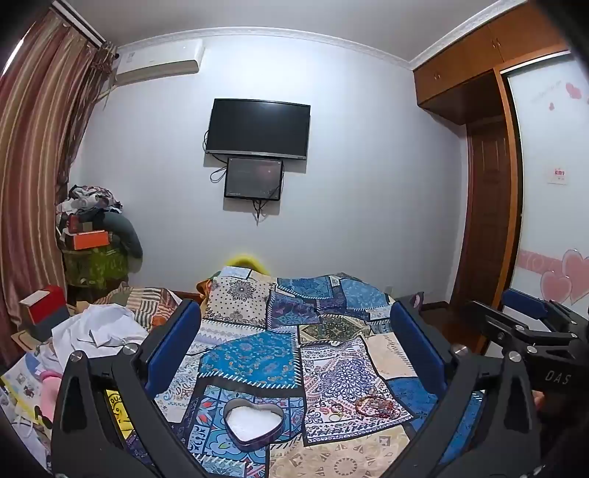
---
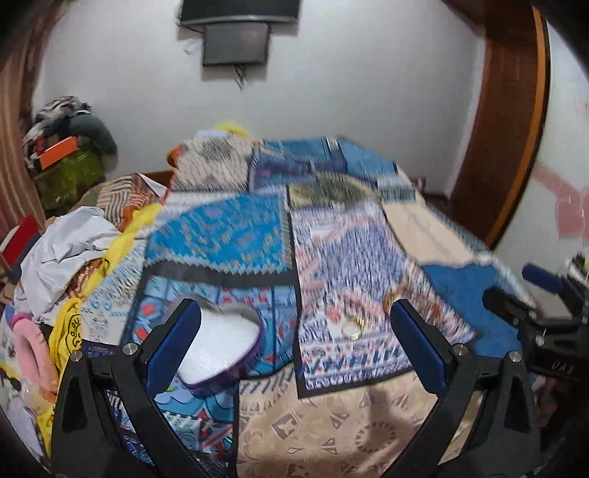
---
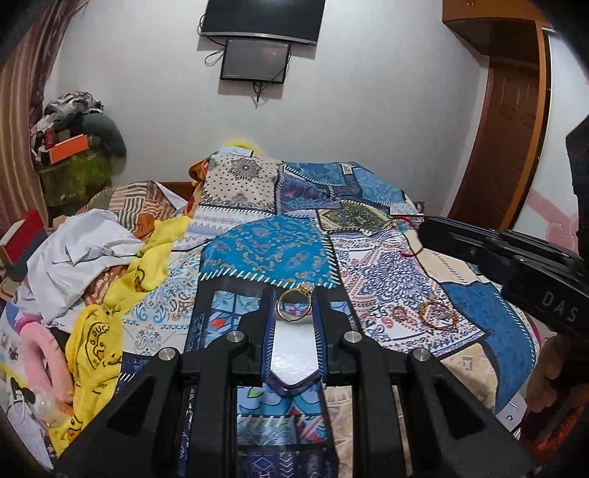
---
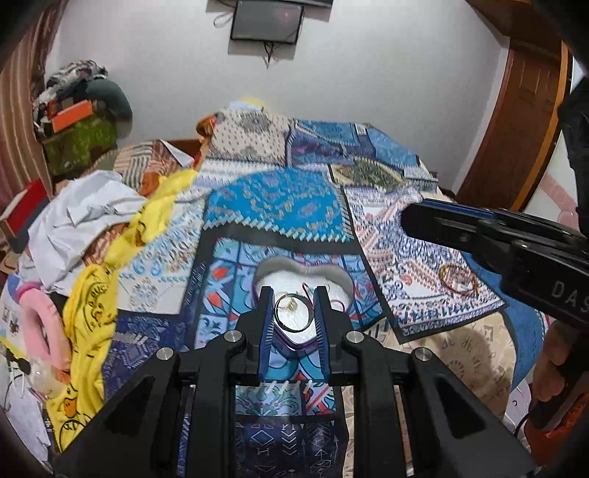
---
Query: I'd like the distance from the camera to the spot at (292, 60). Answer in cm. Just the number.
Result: 109.4
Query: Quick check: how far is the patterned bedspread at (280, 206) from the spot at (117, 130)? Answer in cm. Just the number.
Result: 167.7
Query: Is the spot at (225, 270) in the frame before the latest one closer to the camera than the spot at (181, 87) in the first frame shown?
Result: Yes
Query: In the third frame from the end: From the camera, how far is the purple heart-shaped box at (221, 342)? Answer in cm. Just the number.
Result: 18.1
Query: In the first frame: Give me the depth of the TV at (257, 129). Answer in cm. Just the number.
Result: 147.1
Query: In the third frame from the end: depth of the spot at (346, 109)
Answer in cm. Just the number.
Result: 136.9
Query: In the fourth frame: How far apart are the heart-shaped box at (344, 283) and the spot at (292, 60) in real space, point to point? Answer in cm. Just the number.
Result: 144.3
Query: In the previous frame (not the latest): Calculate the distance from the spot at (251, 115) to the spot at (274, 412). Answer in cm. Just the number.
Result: 150.9
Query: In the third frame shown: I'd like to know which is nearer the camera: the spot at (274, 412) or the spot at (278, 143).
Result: spot at (274, 412)
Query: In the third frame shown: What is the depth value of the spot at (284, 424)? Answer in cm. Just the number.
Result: 15.7
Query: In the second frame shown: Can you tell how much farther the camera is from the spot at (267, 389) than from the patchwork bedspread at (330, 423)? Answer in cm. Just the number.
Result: 3.9
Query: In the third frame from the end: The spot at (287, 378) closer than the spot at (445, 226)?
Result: Yes
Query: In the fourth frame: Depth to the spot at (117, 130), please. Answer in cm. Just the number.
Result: 113.7
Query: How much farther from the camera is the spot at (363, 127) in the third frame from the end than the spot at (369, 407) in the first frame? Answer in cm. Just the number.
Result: 117.6
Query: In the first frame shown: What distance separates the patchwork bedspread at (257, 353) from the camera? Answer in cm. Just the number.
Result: 48.1
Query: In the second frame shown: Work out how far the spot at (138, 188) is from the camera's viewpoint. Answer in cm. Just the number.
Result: 79.7
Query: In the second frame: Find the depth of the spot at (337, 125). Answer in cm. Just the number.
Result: 143.5
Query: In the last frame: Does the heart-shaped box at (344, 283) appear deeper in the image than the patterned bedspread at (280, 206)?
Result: No
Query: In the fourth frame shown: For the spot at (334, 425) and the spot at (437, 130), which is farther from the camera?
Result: spot at (437, 130)
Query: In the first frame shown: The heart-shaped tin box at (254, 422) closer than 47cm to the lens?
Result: Yes
